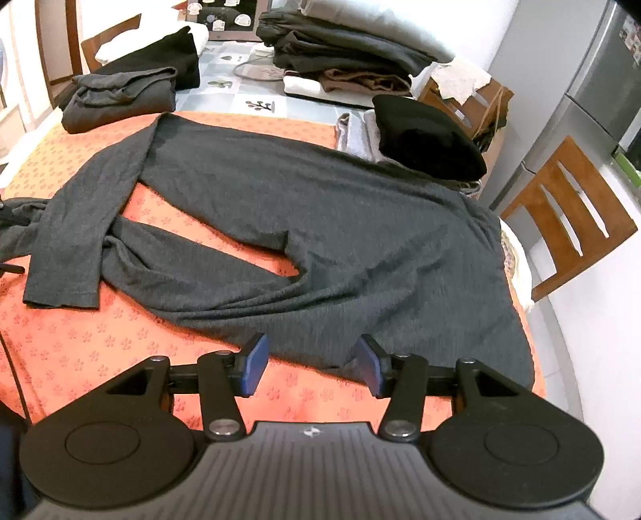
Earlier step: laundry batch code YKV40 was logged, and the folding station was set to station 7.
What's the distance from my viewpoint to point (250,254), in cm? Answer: 29.4
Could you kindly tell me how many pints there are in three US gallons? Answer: There are 24 US pints in three US gallons.
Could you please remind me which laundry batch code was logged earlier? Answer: YKV40
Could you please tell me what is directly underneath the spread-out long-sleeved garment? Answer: An orange patterned cloth
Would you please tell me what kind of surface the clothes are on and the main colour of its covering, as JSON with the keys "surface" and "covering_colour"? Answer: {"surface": "table", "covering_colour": "orange"}
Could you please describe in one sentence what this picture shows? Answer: A dark grey long-sleeved garment is spread out in front of a black gripper with blue-tipped jaws, with piles of folded clothes and wooden chairs behind it.
